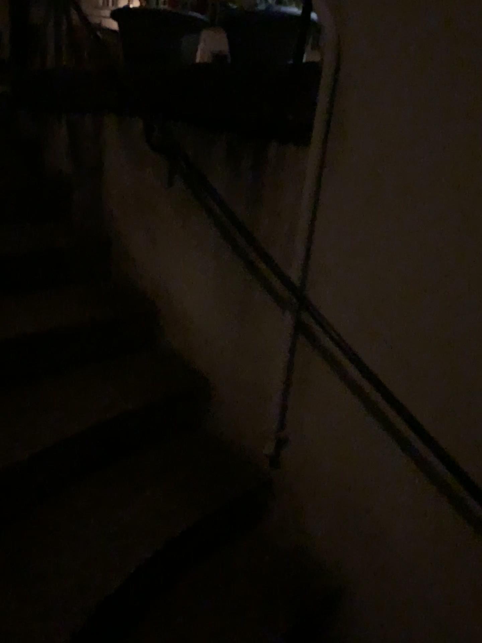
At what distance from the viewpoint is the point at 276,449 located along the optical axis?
167 cm

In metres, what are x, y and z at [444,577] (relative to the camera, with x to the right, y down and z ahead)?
(0.49, 0.63, 1.30)

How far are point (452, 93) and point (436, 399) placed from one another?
664mm

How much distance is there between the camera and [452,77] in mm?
1101

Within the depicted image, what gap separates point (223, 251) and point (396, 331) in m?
0.64

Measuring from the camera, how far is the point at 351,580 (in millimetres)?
1522

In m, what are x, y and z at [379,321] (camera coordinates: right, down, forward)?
(0.34, 0.02, 1.33)

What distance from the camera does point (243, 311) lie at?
1687 millimetres

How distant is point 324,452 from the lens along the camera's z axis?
1.53 meters

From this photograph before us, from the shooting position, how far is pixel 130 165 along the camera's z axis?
2.00 m

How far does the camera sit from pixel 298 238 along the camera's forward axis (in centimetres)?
146

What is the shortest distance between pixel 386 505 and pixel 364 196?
2.58 feet

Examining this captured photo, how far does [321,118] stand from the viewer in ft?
4.38

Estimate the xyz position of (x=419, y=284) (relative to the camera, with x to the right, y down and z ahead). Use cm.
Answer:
(41, -7, 123)

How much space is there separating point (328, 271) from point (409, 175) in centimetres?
32

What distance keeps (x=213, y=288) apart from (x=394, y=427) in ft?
2.42

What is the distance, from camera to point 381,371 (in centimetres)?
135
